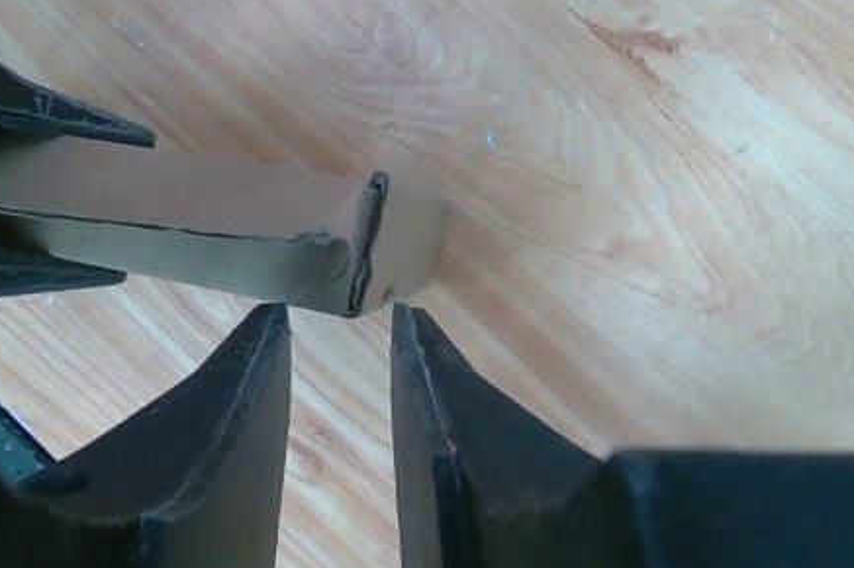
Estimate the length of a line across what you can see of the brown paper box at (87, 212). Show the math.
Physical size ≈ 2.3 cm
Opposite edges: (81, 262), (98, 141)
Apparent size = √((98 - 81)² + (262 - 141)²) = 122 px
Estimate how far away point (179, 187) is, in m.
0.151
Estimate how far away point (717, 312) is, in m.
0.212
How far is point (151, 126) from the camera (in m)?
0.249
